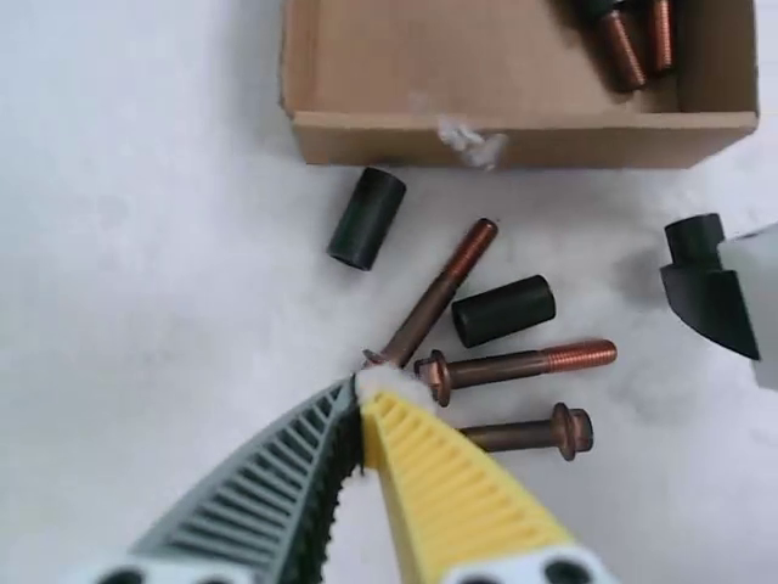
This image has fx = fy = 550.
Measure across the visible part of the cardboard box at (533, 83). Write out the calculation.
Physical span ≈ 16.0 cm
Edge pixels: (282, 83), (756, 83)
Apparent span = 756 - 282 = 474 px
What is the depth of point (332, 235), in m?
0.216
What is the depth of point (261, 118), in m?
0.222
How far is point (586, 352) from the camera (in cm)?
20.5
